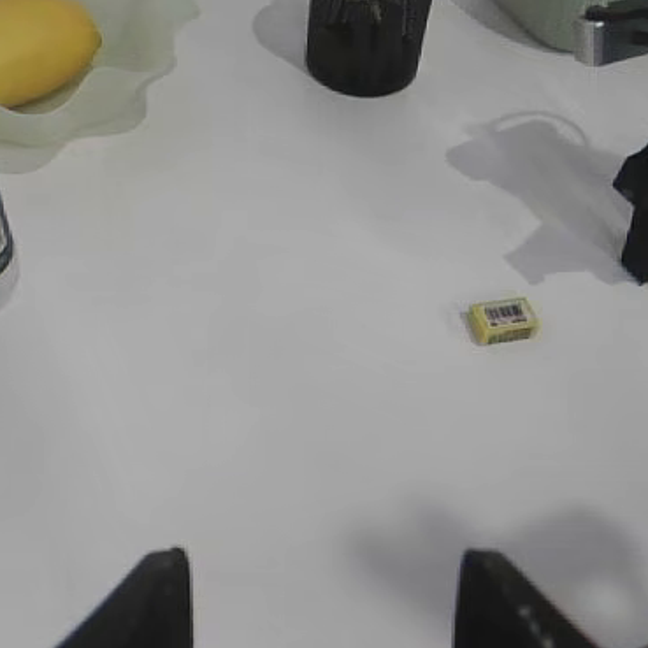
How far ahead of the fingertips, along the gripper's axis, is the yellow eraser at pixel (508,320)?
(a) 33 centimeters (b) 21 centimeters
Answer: a
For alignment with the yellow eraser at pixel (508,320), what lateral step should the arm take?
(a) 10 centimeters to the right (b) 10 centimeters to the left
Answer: a
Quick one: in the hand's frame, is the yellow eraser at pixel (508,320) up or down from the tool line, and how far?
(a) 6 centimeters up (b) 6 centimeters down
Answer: b
